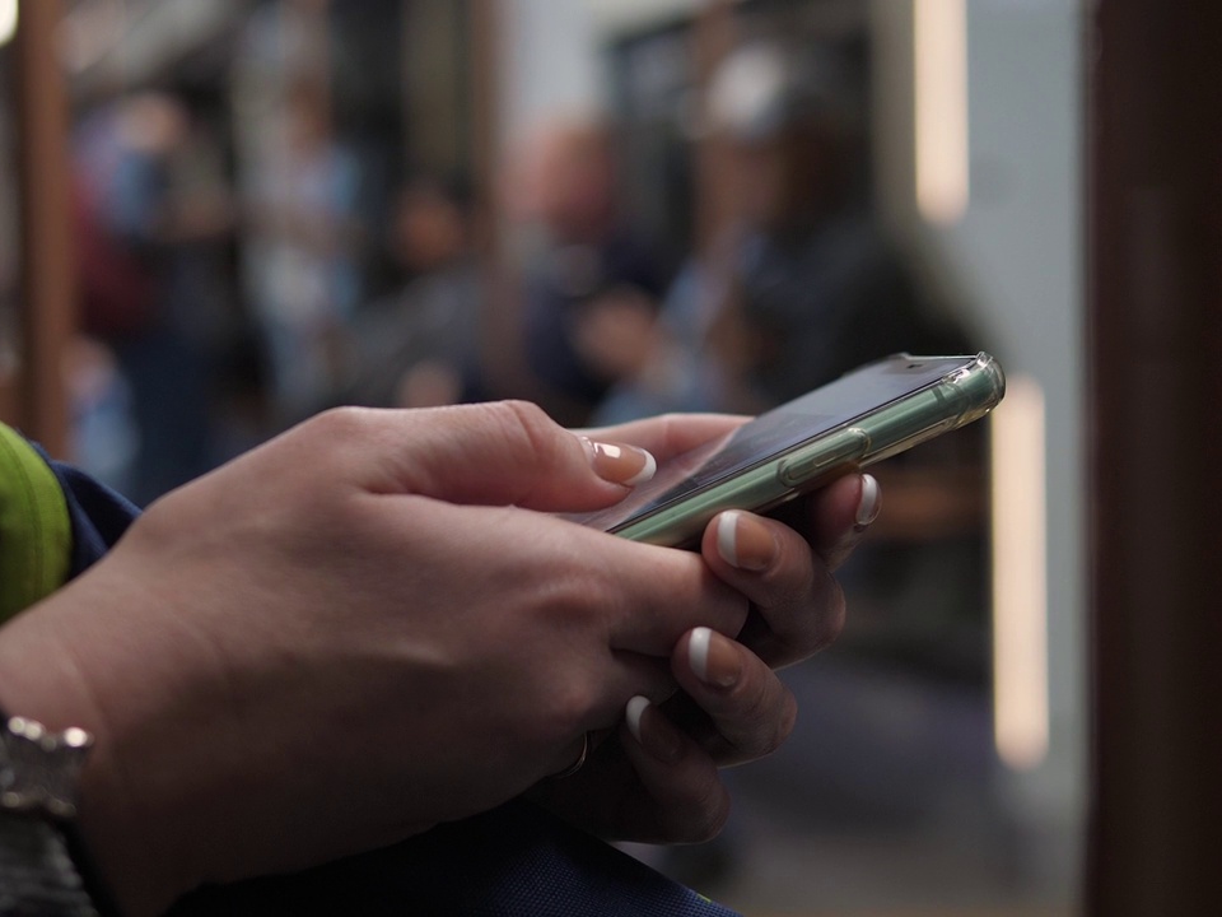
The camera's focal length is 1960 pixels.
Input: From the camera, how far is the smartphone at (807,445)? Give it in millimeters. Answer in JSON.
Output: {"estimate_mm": 465}
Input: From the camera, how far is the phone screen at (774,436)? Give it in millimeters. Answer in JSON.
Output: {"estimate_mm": 498}
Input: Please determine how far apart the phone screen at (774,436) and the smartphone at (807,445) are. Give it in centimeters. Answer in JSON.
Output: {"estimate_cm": 3}
